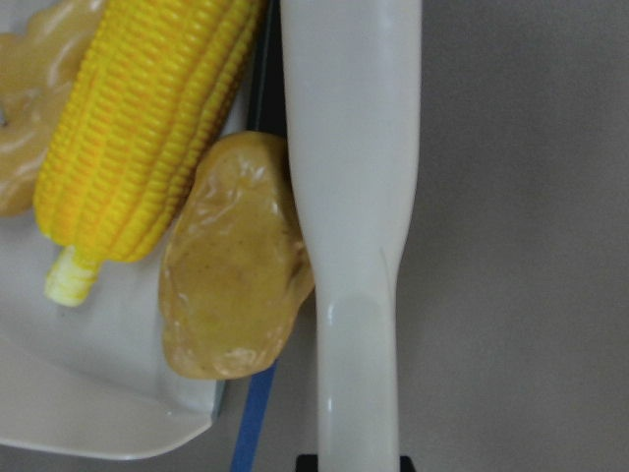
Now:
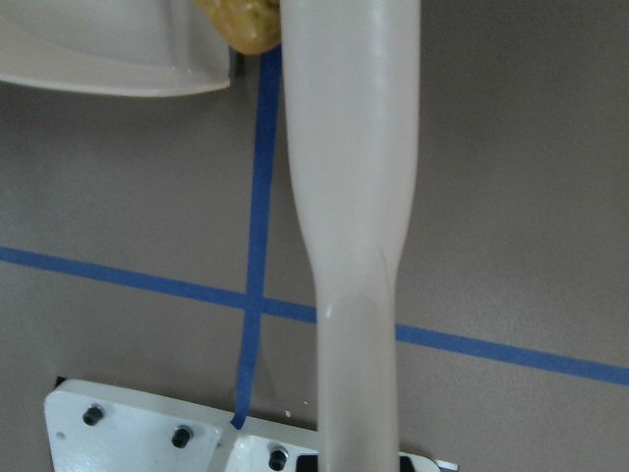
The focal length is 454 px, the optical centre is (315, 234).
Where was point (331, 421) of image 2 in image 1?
moved
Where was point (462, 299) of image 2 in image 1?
out of view
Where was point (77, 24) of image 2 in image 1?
[65, 343]
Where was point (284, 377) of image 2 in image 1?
out of view
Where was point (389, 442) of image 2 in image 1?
moved
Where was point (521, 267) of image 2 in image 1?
out of view
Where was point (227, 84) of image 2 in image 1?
[208, 424]
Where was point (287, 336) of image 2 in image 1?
out of view
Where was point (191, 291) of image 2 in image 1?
out of view
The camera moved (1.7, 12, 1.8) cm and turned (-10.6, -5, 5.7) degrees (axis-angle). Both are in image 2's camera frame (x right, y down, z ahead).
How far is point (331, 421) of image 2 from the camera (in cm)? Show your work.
In image 1: it moved, so can't triangulate
Depth by eye ≈ 12.3 cm
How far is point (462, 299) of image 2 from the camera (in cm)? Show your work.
In image 1: out of view, so can't triangulate
Depth by eye ≈ 23.1 cm
